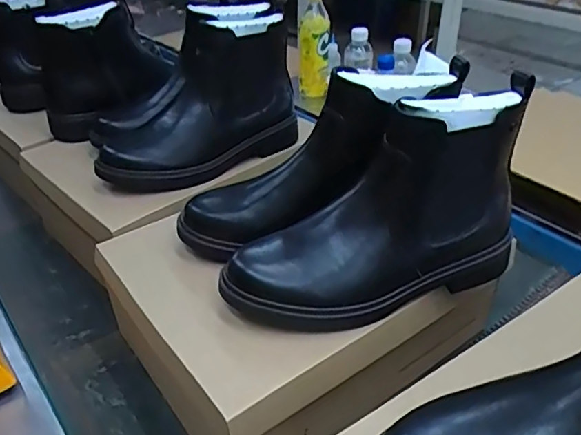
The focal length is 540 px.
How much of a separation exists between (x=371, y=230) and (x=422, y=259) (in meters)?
0.049

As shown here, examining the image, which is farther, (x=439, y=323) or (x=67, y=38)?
(x=67, y=38)

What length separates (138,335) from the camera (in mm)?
601

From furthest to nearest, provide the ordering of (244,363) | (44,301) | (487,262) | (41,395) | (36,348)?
1. (44,301)
2. (36,348)
3. (41,395)
4. (487,262)
5. (244,363)

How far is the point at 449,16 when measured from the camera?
3.582 feet

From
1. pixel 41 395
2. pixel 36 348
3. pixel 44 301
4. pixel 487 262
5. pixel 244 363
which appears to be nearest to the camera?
pixel 244 363

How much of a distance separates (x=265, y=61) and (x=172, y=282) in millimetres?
299

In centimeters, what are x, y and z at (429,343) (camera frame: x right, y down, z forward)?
(13.6, 12.4, 52.9)

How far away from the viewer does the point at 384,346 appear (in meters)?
0.467

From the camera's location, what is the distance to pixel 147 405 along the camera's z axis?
54.1 cm

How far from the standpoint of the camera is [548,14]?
2.009m

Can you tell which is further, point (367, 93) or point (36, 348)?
point (36, 348)

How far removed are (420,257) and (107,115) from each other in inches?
17.72

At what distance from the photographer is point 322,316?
441mm

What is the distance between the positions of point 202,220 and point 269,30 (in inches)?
10.66

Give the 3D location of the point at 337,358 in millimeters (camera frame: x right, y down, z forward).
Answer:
(37, 113, 432)

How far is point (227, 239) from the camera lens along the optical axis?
1.682ft

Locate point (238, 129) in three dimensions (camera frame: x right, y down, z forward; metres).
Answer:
(-0.064, -0.109, 0.667)

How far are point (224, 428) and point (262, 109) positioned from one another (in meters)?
0.404

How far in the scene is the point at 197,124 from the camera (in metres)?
0.645

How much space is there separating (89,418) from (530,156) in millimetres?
840

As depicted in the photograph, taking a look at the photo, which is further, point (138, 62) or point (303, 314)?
point (138, 62)

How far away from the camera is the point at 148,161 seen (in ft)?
2.047
